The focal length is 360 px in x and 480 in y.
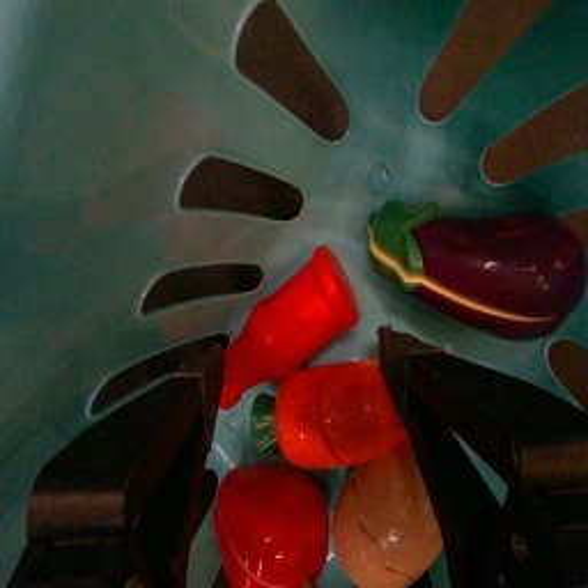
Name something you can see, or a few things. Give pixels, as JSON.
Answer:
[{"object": "red tomato", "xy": [341, 416]}, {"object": "ketchup", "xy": [295, 329]}, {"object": "purple eggplant", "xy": [492, 256]}, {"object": "teal basket", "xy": [138, 118]}]

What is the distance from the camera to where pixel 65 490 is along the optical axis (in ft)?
0.228

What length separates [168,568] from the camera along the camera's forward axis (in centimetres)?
9.7

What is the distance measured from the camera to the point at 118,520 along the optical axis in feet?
0.224

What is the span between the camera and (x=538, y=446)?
0.236 feet
